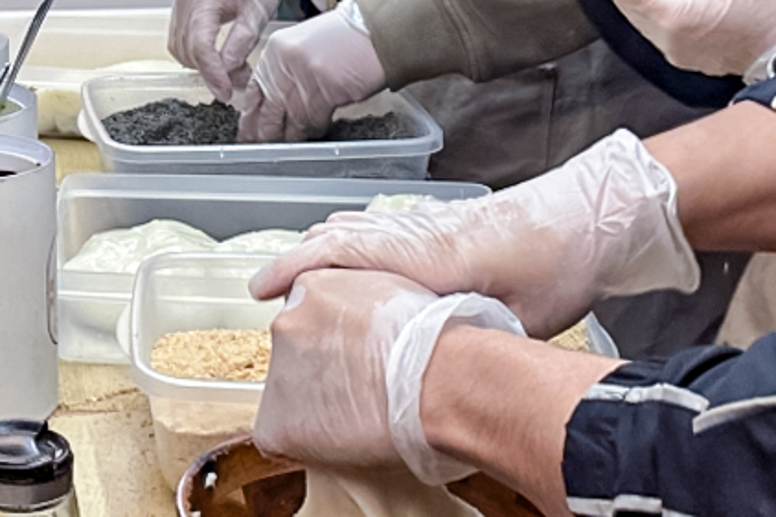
The estimated depth of the disposable plastic glove seen at x=521, y=241 from the camera is 5 ft.
